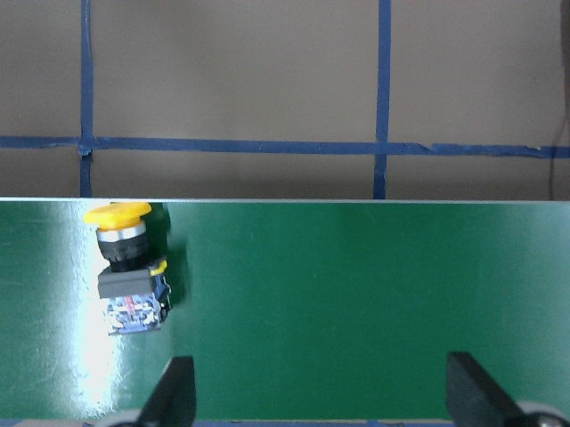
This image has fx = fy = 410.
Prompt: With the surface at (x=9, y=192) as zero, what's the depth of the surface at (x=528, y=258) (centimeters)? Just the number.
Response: -6.5

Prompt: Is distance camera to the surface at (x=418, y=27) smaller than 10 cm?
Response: No.

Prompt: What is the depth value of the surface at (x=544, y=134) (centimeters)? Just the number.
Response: 34.2

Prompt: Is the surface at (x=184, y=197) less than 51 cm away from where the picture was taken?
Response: Yes.

